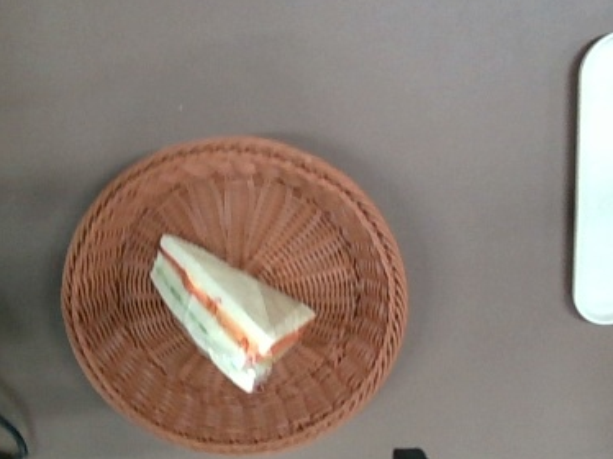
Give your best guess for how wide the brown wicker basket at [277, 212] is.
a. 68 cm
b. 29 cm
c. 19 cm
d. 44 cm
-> b. 29 cm
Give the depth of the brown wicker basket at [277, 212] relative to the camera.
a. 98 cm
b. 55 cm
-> b. 55 cm
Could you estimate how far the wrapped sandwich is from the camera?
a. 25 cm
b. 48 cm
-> b. 48 cm
